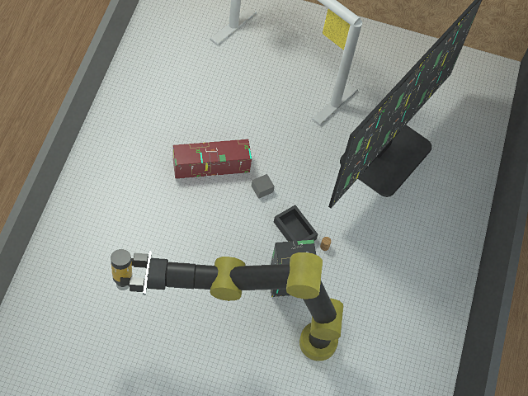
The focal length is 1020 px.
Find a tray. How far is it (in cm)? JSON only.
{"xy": [294, 225], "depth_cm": 257.5}
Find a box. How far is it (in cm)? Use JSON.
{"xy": [211, 158], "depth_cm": 256.9}
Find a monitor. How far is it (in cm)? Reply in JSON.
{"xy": [386, 128], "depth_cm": 246.6}
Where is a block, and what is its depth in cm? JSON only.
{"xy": [262, 186], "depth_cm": 258.9}
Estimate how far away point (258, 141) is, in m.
2.689
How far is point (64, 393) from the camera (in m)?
2.321
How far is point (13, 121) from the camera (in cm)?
345.8
